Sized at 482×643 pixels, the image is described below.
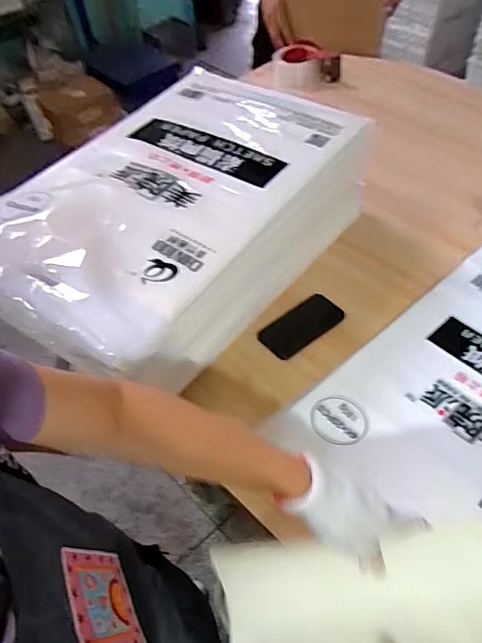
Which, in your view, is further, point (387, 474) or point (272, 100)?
point (272, 100)

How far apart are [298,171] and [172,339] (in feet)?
1.090

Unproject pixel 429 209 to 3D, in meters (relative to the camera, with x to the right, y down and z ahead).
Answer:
(0.392, -0.197, 0.957)

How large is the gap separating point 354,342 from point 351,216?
0.964 feet

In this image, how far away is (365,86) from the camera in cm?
130.3

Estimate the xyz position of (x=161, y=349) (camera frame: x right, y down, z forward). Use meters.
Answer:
(-0.106, 0.055, 0.612)

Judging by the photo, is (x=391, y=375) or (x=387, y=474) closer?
(x=387, y=474)

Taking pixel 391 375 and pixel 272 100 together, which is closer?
pixel 391 375

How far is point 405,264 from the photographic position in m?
0.841

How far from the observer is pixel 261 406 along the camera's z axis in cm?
66.4

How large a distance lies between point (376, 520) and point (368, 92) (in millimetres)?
1180

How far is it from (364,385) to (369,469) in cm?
14.2

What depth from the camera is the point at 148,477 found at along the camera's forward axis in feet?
4.775

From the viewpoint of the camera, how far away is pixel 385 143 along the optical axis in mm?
1111

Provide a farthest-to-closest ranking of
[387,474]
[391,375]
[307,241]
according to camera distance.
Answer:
[307,241] → [391,375] → [387,474]

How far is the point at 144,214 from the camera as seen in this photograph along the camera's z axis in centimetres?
70.1

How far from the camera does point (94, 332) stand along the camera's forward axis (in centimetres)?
56.3

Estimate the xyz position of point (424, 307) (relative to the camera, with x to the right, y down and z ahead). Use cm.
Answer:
(32.8, -0.5, 77.1)

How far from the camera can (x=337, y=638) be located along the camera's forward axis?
0.415 m

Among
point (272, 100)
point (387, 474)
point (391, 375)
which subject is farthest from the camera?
point (272, 100)

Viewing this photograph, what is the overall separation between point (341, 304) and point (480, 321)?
9.27 inches

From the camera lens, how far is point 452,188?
100.9 centimetres

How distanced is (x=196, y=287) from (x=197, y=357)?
0.126 metres
